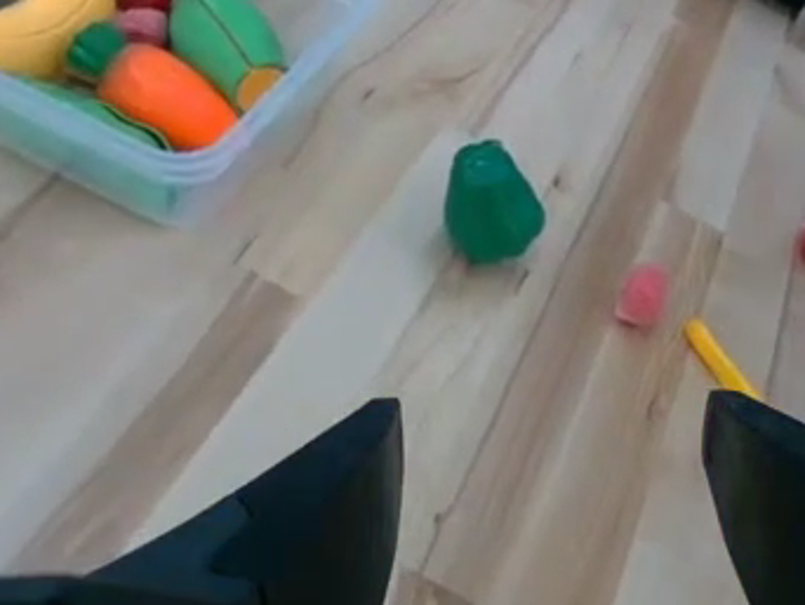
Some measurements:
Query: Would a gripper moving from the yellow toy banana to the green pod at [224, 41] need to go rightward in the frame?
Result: yes
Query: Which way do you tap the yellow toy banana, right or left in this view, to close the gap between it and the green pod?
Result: right
